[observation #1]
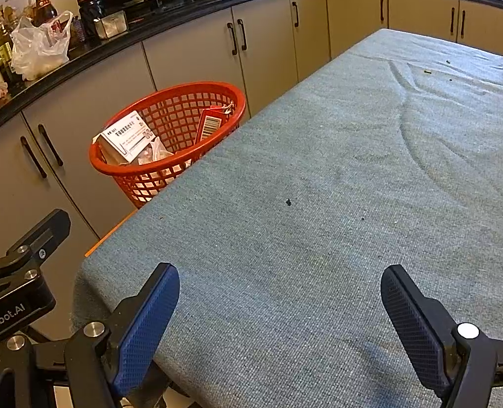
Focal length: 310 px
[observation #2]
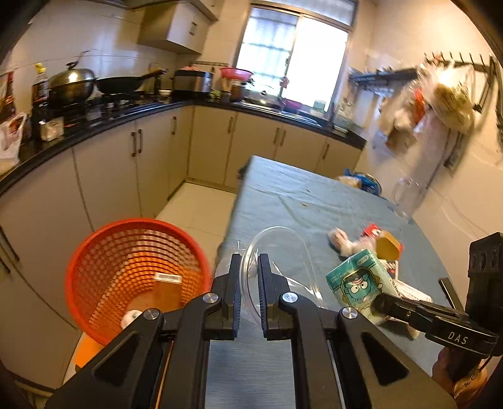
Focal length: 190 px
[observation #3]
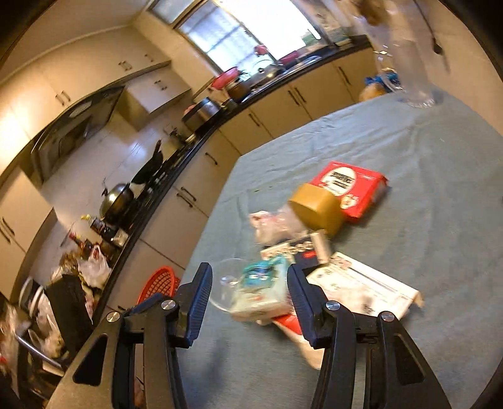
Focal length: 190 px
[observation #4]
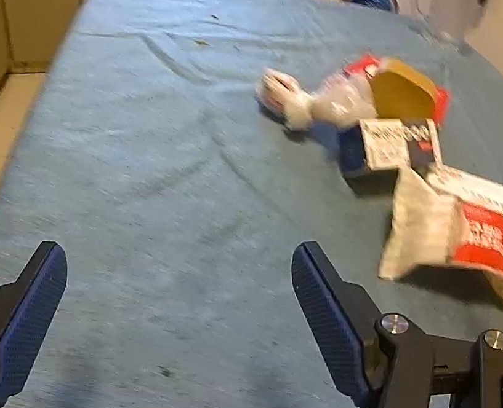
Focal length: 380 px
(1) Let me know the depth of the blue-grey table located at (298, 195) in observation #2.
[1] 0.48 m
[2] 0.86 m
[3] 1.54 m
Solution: 1
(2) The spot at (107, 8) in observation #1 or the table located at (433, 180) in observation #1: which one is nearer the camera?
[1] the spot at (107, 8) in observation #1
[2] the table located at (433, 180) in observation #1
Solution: 2
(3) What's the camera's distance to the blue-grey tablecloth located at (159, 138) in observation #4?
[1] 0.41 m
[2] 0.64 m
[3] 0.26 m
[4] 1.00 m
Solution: 3
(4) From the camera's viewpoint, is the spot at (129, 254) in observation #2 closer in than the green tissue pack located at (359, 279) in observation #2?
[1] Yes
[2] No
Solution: 2
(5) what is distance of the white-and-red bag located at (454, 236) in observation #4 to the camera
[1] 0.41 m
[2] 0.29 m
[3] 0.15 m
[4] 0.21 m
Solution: 4
